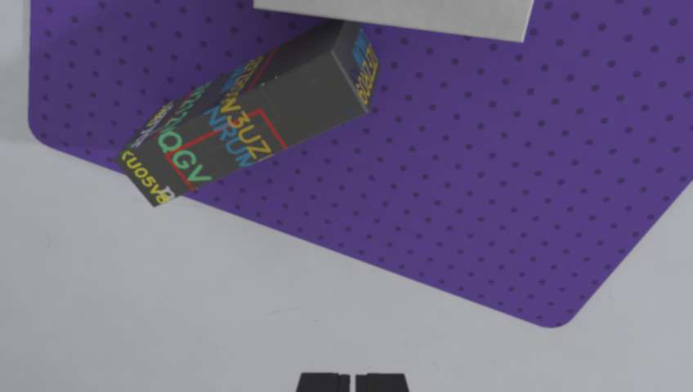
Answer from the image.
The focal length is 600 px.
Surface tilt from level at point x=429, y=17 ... 0°
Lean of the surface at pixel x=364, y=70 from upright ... 0°
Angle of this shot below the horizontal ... 54°
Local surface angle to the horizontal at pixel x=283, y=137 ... 0°
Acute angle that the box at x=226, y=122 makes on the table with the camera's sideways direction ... 30°
